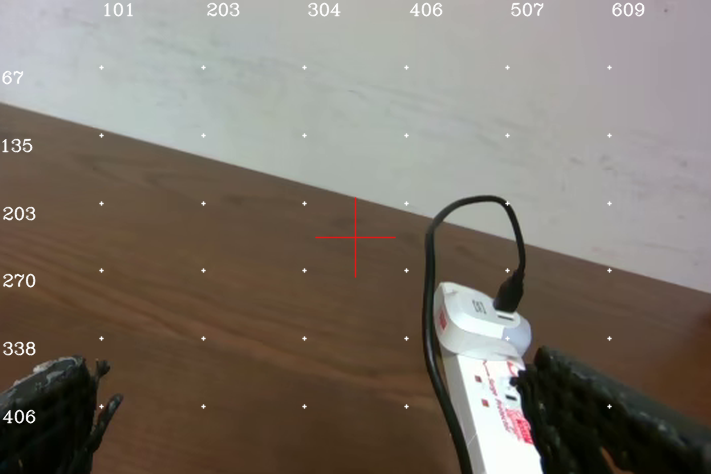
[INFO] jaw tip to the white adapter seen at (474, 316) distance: 273 millimetres.
